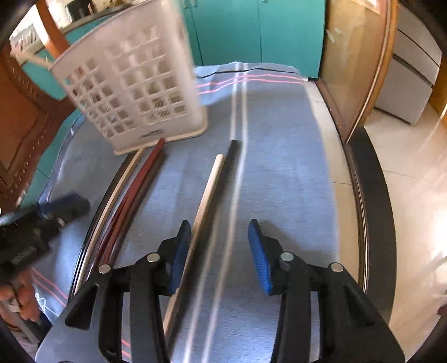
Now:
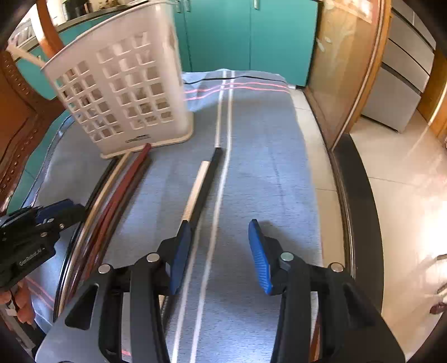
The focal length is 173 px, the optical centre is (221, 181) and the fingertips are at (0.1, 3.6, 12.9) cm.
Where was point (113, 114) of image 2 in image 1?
[125, 110]
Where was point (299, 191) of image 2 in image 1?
[317, 185]
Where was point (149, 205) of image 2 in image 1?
[165, 201]
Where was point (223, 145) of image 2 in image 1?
[239, 138]
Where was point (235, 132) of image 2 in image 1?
[250, 125]
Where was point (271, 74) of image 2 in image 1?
[284, 66]
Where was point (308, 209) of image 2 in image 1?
[326, 204]
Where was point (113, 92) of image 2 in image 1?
[124, 88]
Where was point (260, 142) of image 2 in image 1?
[276, 134]
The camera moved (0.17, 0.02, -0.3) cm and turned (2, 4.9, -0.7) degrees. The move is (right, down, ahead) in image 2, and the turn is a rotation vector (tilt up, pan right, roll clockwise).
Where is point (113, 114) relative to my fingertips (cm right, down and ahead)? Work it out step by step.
Same point in image 1: (125, 110)
Lens distortion: too large to triangulate
Depth by eye ~ 14.5 cm
Right of the camera ~ -11.3 cm
Down from the camera ~ -7.1 cm
Offset = (right, down, depth) - fingertips = (-11.3, -7.1, 14.5) - (0.1, 3.6, 12.9) = (-11.4, -10.7, 1.6) cm
Is that point where the fingertips would close? no
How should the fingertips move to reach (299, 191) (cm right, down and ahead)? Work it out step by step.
Same point in image 1: (317, 185)
Lens distortion: too large to triangulate
Depth by eye ~ 13.4 cm
Right of the camera ~ 6.5 cm
Down from the camera ~ 0.8 cm
Offset = (right, down, depth) - fingertips = (6.5, 0.8, 13.4) - (0.1, 3.6, 12.9) = (6.4, -2.8, 0.5) cm
Is that point where the fingertips would close? no
